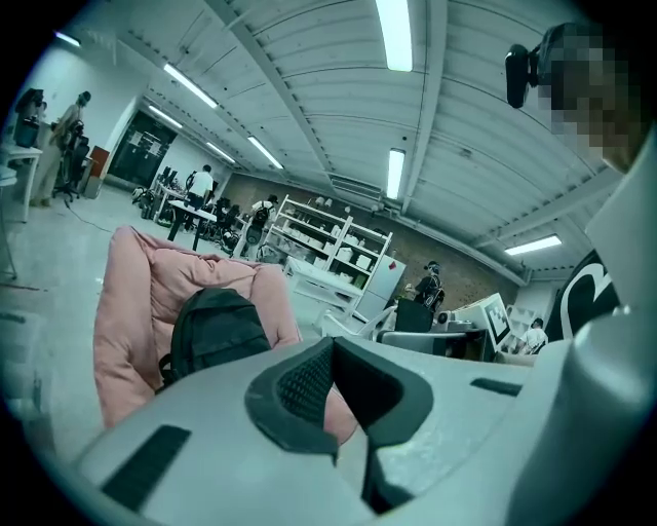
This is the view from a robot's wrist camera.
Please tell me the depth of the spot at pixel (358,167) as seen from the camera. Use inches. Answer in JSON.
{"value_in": 117.3}
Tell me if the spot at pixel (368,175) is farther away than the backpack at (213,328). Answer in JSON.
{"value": true}
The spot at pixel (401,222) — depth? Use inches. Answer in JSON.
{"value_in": 139.7}
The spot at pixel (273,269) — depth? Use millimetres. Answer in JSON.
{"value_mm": 679}
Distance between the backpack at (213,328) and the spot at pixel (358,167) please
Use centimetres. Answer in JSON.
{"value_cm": 355.8}
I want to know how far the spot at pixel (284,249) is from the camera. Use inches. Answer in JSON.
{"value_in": 148.8}
